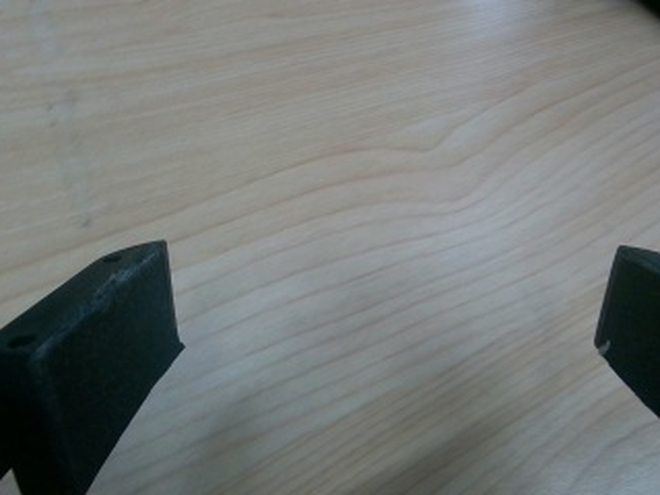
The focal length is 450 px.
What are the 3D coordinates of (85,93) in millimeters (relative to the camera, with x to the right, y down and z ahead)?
(-100, -63, 186)

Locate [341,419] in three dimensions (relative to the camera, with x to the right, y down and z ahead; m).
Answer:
(0.003, 0.046, 0.118)

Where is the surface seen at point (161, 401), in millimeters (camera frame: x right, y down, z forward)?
(-44, 41, 120)

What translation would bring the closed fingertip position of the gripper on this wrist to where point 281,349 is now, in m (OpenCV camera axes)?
(-0.027, 0.022, 0.015)

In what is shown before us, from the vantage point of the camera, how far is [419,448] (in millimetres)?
115

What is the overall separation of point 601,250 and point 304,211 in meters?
0.10

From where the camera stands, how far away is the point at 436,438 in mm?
116

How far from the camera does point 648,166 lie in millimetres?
167

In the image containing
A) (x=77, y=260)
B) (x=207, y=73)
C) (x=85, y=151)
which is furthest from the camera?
(x=207, y=73)

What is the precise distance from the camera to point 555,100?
0.612ft

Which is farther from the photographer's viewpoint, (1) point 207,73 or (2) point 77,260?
(1) point 207,73

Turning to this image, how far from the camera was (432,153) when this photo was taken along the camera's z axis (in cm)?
17.1

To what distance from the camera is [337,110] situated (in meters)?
0.18

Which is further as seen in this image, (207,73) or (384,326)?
(207,73)

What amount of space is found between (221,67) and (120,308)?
0.507ft

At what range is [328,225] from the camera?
0.15 metres

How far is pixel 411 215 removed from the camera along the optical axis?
0.16 metres

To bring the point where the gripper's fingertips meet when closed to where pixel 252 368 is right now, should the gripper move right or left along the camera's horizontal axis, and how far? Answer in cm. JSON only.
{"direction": "left", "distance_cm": 3.5}

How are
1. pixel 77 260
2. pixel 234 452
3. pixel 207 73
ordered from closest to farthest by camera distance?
1. pixel 234 452
2. pixel 77 260
3. pixel 207 73

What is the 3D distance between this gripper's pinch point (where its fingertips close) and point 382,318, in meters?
0.03

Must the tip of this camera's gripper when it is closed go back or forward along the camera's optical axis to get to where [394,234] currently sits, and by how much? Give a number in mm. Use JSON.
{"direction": "forward", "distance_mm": 38}

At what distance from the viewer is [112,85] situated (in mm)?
189

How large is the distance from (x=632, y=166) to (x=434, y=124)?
7.7 cm

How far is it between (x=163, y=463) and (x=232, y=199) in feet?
0.28

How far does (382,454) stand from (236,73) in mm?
161

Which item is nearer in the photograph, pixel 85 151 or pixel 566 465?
pixel 566 465

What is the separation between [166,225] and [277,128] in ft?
0.19
